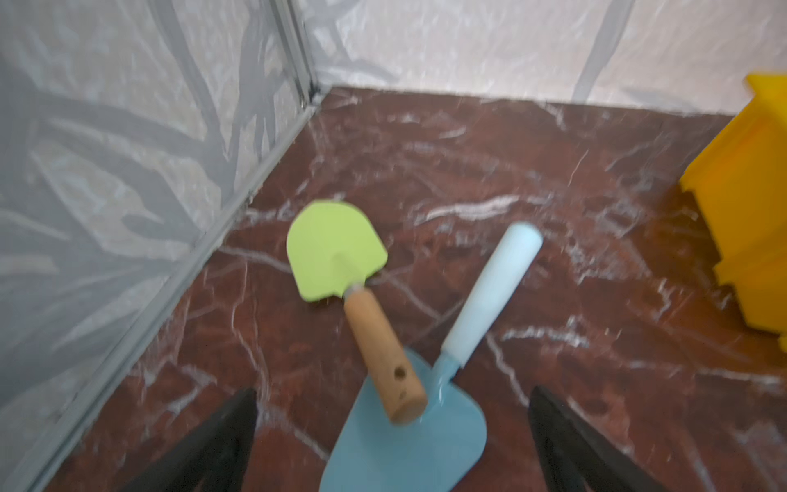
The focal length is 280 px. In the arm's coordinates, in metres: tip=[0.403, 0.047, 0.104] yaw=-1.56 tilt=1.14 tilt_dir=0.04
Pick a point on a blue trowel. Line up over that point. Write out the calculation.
Blue trowel: pixel (409, 447)
Going straight down, the gripper lands at: (399, 424)
Error right in the picture ≈ 0.005 m
Error up in the picture ≈ -0.008 m
Picture right, in the arm's axes = (cos(yaw), sin(yaw)) = (cos(-1.56), sin(-1.56)) = (0.011, -1.000)
Picture up, in the arm's axes = (-sin(yaw), cos(yaw)) = (1.000, 0.011)
Move = error right * picture right + error up * picture up = 0.005 * (0.011, -1.000) + (-0.008) * (1.000, 0.011) = (-0.008, -0.005) m
New position = tip + move = (0.403, 0.047) + (-0.008, -0.005) = (0.395, 0.042) m
Distance to move = sqrt((-0.008)^2 + (-0.005)^2) = 0.009 m
Lined up to begin with (within 0.02 m)? 0.009 < 0.02, so yes
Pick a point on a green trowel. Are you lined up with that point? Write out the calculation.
Green trowel: pixel (336, 249)
Going straight down, the gripper lands at: (399, 424)
Error right in the picture ≈ -0.050 m
Error up in the picture ≈ 0.120 m
Picture right, in the arm's axes = (cos(yaw), sin(yaw)) = (cos(-1.56), sin(-1.56)) = (0.011, -1.000)
Picture up, in the arm's axes = (-sin(yaw), cos(yaw)) = (1.000, 0.011)
Move = error right * picture right + error up * picture up = -0.050 * (0.011, -1.000) + 0.120 * (1.000, 0.011) = (0.119, 0.051) m
New position = tip + move = (0.403, 0.047) + (0.119, 0.051) = (0.522, 0.098) m
Distance to move = sqrt(0.119^2 + 0.051^2) = 0.129 m
Lined up (within 0.02 m)? 0.129 >= 0.02, so no
